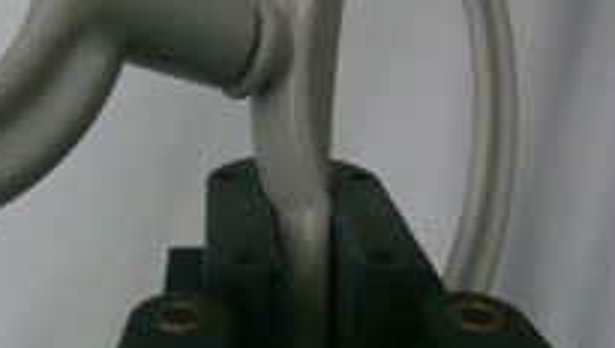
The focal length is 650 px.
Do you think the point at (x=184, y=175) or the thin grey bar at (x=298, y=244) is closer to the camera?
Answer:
The thin grey bar at (x=298, y=244).
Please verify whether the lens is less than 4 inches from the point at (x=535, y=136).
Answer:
No.
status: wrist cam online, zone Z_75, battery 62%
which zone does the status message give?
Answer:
The status gives zone Z_75.
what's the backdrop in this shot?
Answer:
plain pale grey, fabric-like background
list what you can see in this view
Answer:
Some smooth curved bars or tubes, a dark gripper with two brassy rings, and a plain backdrop.
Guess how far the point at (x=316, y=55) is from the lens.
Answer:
3.7 inches.
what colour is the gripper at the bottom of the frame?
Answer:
It's a very dark green, close to black.
